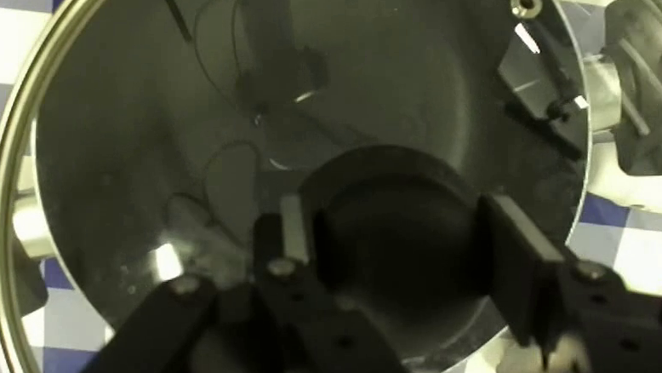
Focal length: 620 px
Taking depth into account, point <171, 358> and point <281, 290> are 28 millimetres apart.
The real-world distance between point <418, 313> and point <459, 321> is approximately 11 millimetres.
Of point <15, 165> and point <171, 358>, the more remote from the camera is point <15, 165>.
